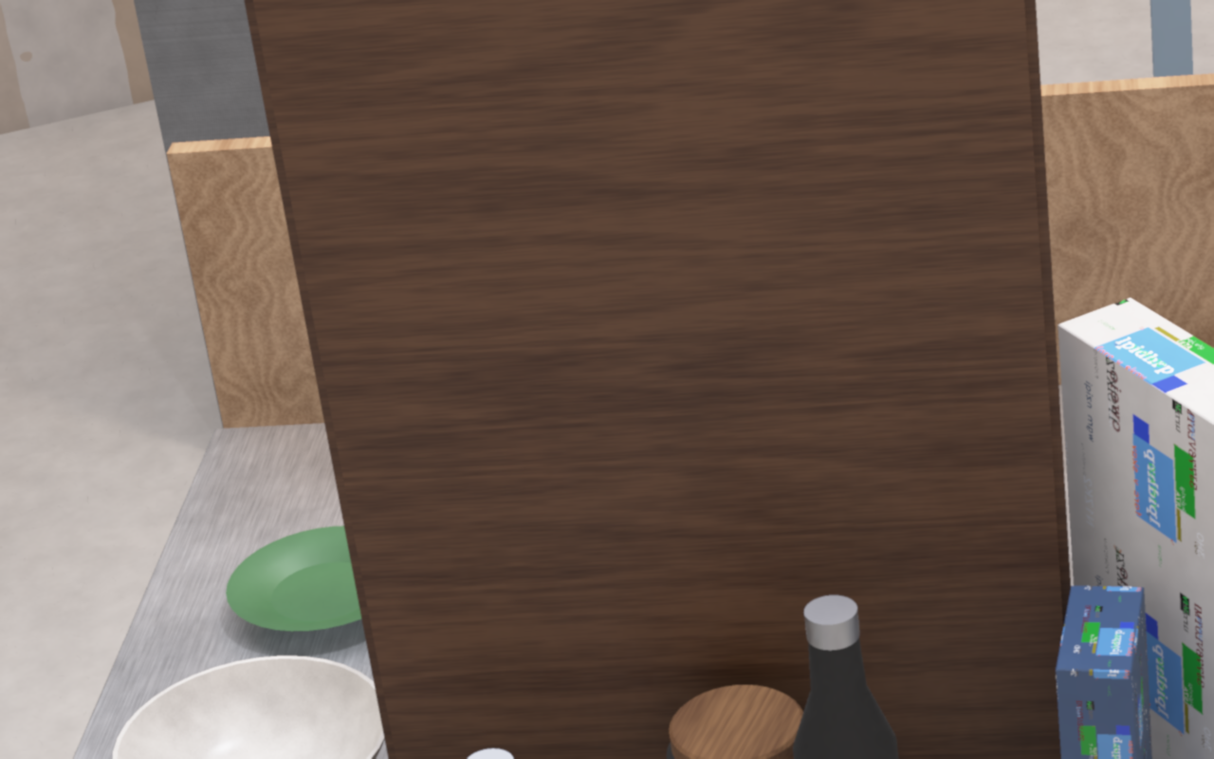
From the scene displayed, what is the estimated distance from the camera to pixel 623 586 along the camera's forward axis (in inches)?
75.13

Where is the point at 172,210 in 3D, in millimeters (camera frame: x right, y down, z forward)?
(-685, -267, 4924)

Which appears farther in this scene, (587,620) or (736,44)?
(587,620)

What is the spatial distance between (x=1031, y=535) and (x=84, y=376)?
9.139 feet

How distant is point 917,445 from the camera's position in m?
1.840

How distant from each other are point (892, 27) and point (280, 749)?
0.697 metres

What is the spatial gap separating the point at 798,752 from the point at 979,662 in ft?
0.564

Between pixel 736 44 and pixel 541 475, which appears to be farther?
pixel 541 475

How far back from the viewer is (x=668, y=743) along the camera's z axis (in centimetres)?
196.2

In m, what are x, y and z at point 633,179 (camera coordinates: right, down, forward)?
(0.015, -0.113, 1.773)

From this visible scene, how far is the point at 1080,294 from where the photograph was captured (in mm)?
2433

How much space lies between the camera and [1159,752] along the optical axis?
1.912 meters

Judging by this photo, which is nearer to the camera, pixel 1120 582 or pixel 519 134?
pixel 519 134

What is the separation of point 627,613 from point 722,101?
349 millimetres

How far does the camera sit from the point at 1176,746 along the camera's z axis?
74.40 inches

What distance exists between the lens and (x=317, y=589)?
2.275m

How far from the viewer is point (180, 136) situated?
397.0 centimetres
